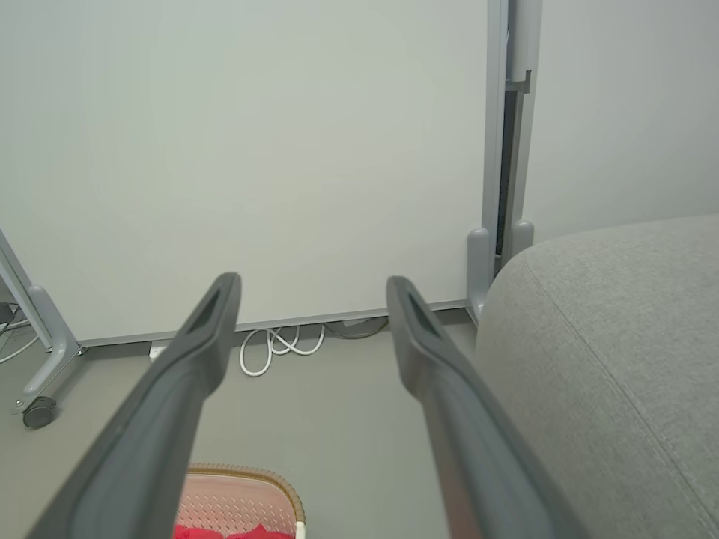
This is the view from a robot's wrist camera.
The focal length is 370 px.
### Order the basket at [237, 494] and the spot at [588, 268] by distance to the camera: which is closest?
the spot at [588, 268]

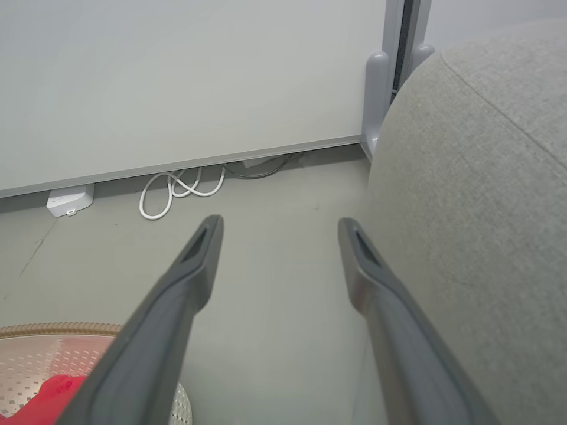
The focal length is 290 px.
### Order the small white box at [69, 201] and the grey upright post at [377, 95] by distance to the camera: which is closest?
the grey upright post

